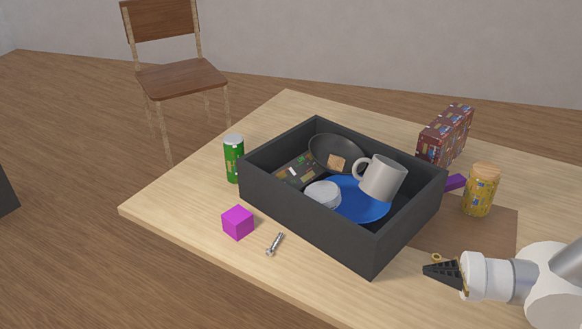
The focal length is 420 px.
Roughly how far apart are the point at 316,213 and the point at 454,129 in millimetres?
465

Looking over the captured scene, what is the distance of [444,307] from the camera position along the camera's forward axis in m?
0.819

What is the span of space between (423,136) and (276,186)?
40.9 cm

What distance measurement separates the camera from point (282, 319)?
64.95 inches

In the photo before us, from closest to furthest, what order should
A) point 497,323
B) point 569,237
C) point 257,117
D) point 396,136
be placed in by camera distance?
point 497,323 → point 569,237 → point 396,136 → point 257,117

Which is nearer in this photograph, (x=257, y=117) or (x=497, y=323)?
(x=497, y=323)

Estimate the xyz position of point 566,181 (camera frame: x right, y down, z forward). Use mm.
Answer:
(738, 47, 1135)

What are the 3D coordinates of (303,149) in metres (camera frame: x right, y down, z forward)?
(0.036, -0.044, 1.194)

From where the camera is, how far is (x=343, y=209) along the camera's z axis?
1.038m

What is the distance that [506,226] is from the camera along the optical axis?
0.996 m

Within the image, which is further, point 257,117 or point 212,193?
point 257,117

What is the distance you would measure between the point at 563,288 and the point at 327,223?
41.8 centimetres

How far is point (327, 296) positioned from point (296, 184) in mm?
282

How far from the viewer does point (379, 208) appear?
1.019 m

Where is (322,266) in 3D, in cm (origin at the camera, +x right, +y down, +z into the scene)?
(6.7, 21.9, 90.3)

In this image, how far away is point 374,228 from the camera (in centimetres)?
98.9

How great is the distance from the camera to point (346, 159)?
1.094m

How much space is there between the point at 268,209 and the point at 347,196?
20.9 cm

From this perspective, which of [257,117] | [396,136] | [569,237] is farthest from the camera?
[257,117]

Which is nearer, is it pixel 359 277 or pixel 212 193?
pixel 359 277

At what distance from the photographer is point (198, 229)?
0.997 m

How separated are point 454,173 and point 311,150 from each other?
42.0 centimetres

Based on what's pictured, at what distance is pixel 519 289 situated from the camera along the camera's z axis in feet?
2.231
